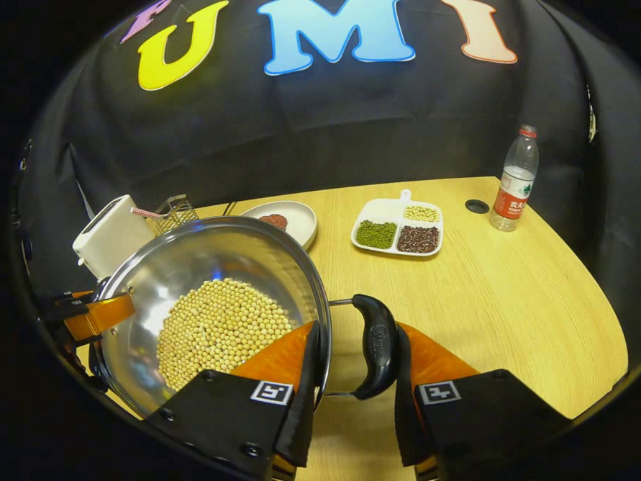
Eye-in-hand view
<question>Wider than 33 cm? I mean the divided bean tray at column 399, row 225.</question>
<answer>no</answer>
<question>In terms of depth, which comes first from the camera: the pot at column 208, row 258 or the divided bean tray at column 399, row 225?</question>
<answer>the pot</answer>
